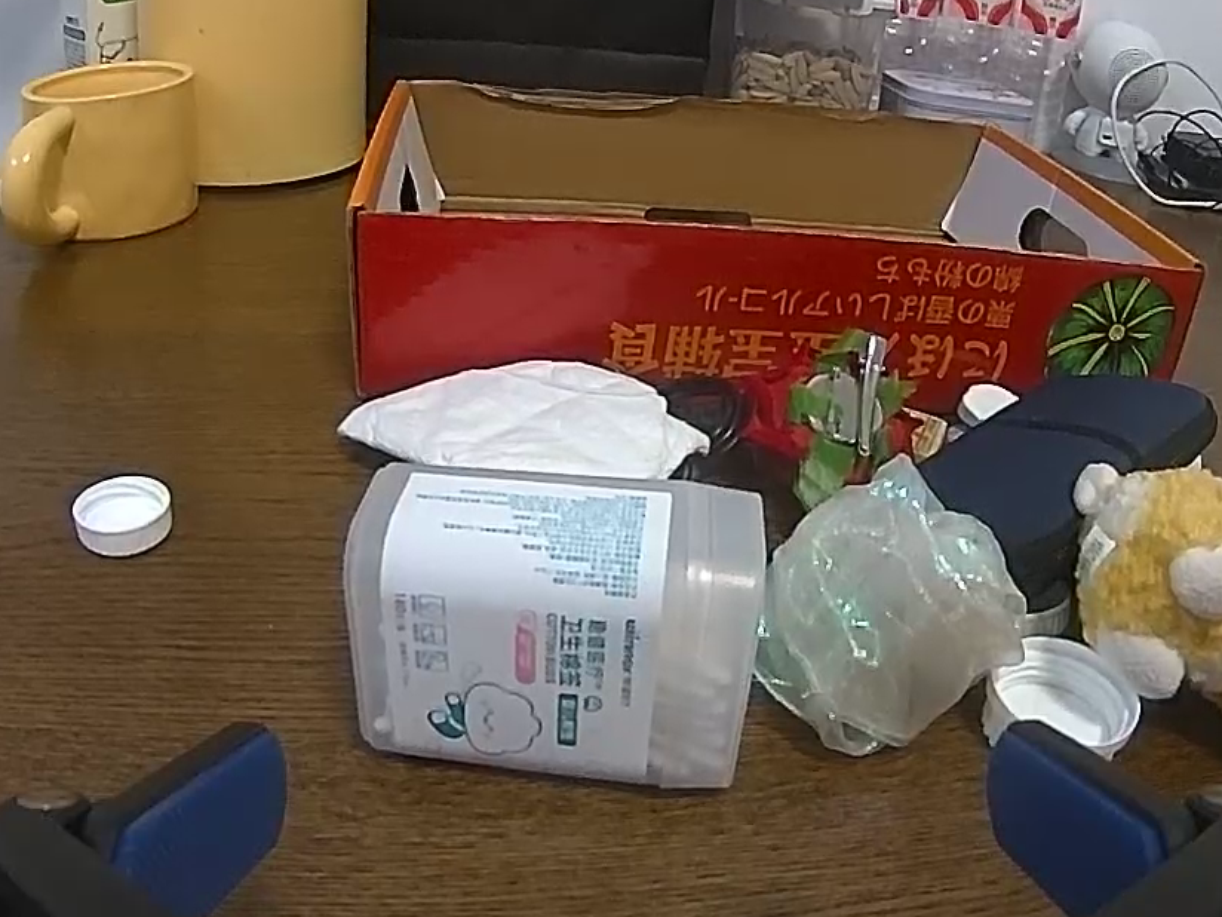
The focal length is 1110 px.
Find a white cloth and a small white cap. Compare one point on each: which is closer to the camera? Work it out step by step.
White cloth: at (530, 417), depth ≈ 33.4 cm
Small white cap: at (125, 514), depth ≈ 29.7 cm
Comparison: 29.7 < 33.4
Answer: small white cap
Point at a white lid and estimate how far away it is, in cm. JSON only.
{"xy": [1064, 690], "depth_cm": 25.7}
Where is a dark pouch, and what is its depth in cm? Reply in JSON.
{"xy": [1068, 445], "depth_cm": 31.4}
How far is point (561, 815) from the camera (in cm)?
23.2
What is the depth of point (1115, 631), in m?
0.25
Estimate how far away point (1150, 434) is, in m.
0.32
